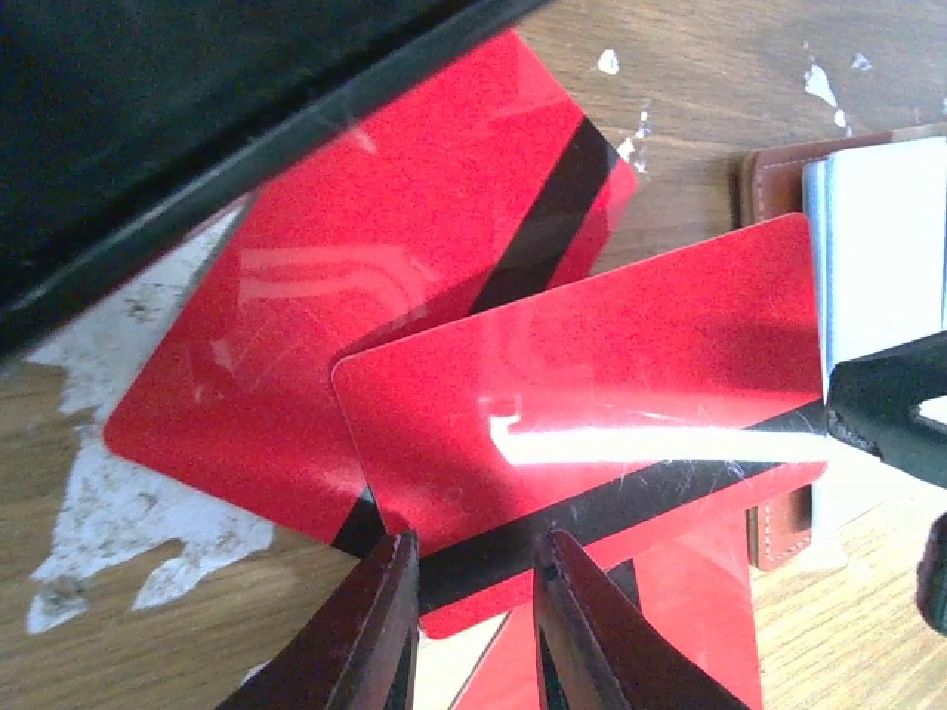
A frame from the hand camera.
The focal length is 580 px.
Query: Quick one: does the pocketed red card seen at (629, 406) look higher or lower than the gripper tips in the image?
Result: The pocketed red card seen at (629, 406) is higher in the image.
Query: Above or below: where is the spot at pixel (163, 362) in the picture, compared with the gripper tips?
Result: In the picture, the spot at pixel (163, 362) is above the gripper tips.
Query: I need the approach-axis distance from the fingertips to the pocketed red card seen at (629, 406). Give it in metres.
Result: 0.017 m from the fingertips.
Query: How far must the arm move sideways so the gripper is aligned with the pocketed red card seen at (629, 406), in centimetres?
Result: Best guess: 2.7 cm right.
